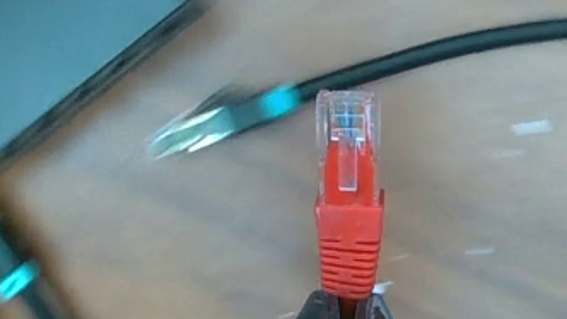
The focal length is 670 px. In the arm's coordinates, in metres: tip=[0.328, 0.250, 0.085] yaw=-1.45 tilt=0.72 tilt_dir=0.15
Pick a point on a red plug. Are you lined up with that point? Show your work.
Red plug: pixel (349, 197)
Spot straight below the gripper: (354, 242)
Error right in the image ≈ 0.001 m
Error up in the image ≈ 0.025 m
Image right, in the arm's axes = (cos(yaw), sin(yaw)) = (cos(-1.45), sin(-1.45)) = (0.121, -0.993)
Image up, in the arm's axes = (-sin(yaw), cos(yaw)) = (0.993, 0.121)
Move = error right × image right + error up × image up = 0.001 × (0.121, -0.993) + 0.025 × (0.993, 0.121) = (0.025, 0.002) m
New position = tip + move = (0.328, 0.250) + (0.025, 0.002) = (0.353, 0.252) m
Length of the move = √(0.025² + 0.002²) = 0.025 m
Lined up (within 0.02 m)? 0.025 ≥ 0.02, so no
